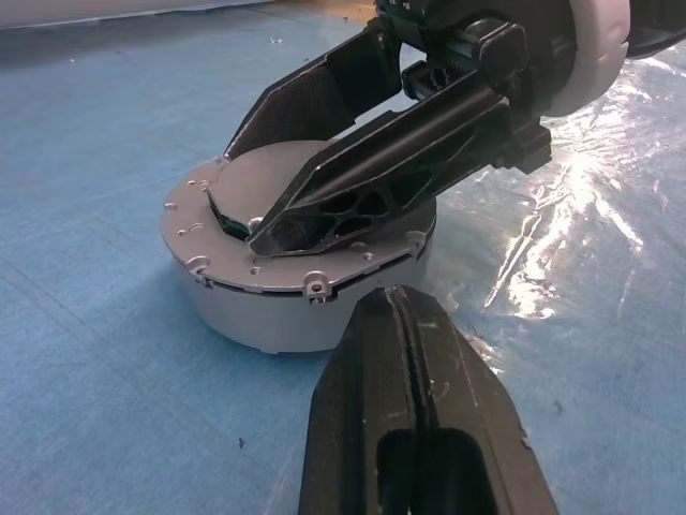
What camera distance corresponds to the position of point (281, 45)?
1.512 feet

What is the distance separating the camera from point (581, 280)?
0.182 metres

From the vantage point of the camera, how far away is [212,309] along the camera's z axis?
0.407 feet

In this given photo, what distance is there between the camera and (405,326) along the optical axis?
7.6cm

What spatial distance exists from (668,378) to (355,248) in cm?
12.0

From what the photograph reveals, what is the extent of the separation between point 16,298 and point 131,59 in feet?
1.030

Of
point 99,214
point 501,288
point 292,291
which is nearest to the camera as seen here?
point 292,291

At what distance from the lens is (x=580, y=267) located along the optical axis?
0.617ft

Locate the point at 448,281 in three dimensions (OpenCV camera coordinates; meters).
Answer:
(0.044, 0.008, 0.175)

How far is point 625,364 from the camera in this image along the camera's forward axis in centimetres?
14.7

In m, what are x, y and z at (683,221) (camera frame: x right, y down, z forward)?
(0.185, -0.022, 0.226)

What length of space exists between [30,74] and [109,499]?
36.8 centimetres

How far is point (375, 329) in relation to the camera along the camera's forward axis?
7.5cm

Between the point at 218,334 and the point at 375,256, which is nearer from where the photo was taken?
the point at 375,256

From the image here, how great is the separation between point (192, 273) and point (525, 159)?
9.9cm

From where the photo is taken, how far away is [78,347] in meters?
0.138

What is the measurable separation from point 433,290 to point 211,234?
0.294ft

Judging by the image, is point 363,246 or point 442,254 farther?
point 442,254

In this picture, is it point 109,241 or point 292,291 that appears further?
point 109,241

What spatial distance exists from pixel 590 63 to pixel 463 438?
0.368ft

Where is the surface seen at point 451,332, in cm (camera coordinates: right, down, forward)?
(1.9, 1.3, 7.5)

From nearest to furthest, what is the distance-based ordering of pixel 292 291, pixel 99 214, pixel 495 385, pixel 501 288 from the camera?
1. pixel 495 385
2. pixel 292 291
3. pixel 501 288
4. pixel 99 214

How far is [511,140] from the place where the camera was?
0.376ft
